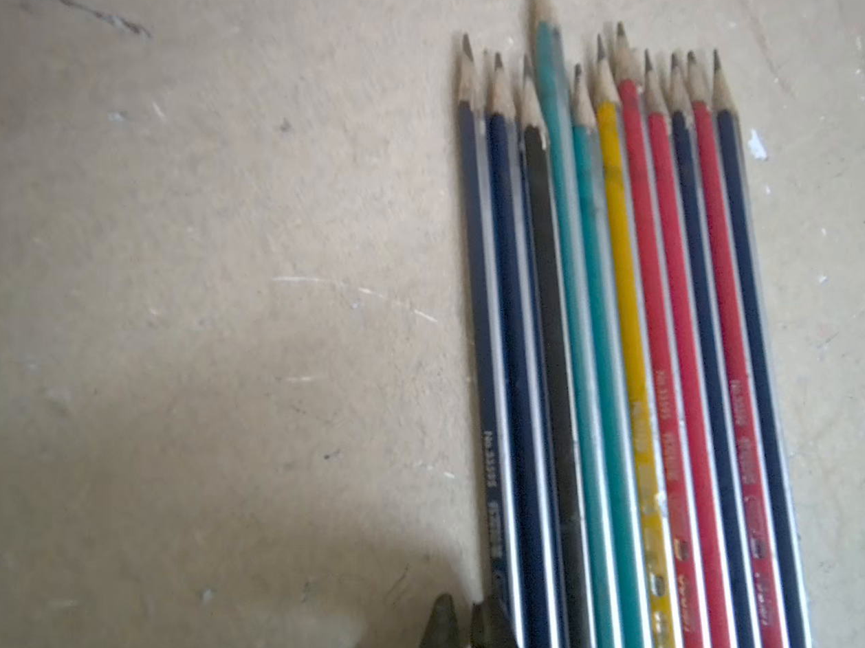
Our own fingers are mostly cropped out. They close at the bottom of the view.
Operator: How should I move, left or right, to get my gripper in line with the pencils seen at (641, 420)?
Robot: I'd say right.
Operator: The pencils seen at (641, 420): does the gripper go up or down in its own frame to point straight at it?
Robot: It's up.
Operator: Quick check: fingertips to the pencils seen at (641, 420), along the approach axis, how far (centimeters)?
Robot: Roughly 3.3 centimeters ahead of the tips.
